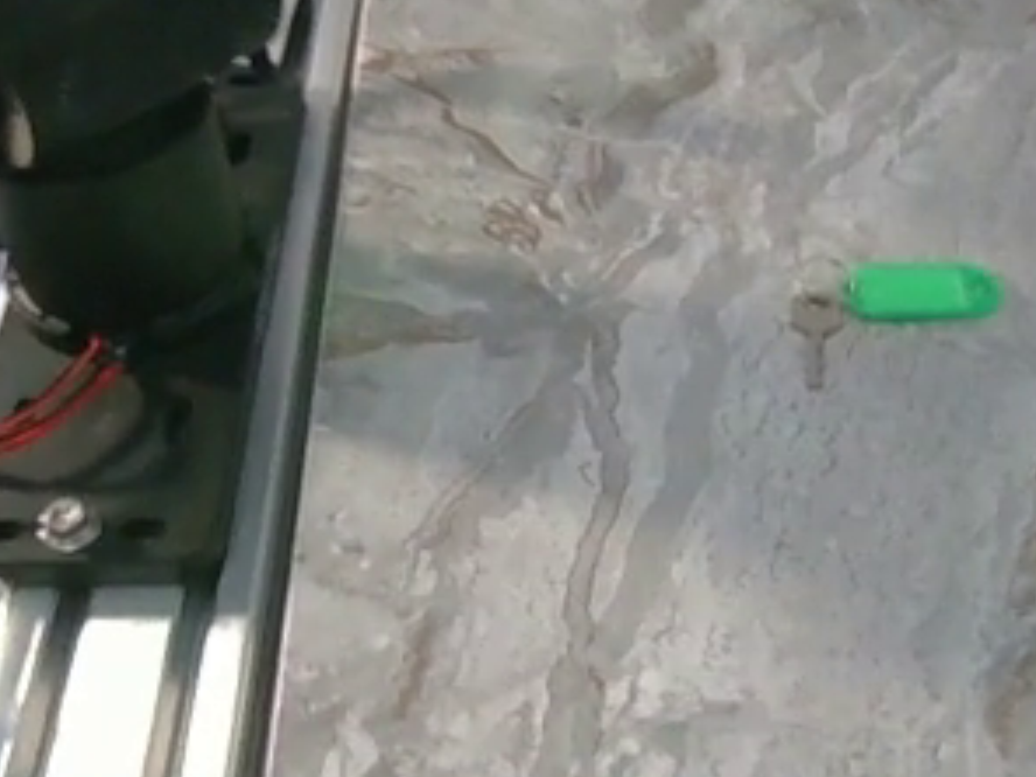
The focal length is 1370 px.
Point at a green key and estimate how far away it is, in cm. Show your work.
Location: (883, 295)
Edges: (845, 294), (1002, 294)
Apparent span = 1002 − 845 = 157 px
Real span ≈ 4.8 cm
Depth = focal length × real span / apparent span = 1370 × 4.8 / 157 = 41.9 cm
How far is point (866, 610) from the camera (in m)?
0.336
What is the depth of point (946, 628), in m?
0.334
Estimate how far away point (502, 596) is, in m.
0.334
